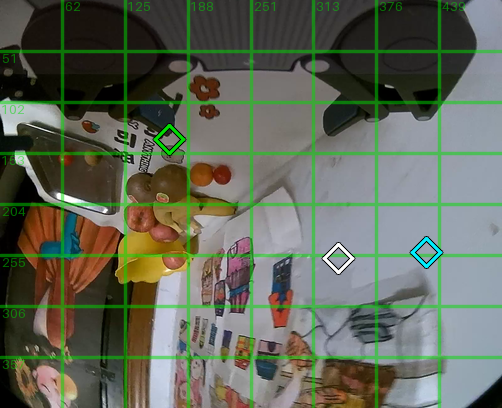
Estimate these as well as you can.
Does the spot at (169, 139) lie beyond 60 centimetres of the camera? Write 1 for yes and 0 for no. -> 0
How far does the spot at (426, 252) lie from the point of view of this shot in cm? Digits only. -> 11.1
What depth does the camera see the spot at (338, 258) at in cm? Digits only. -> 17.9
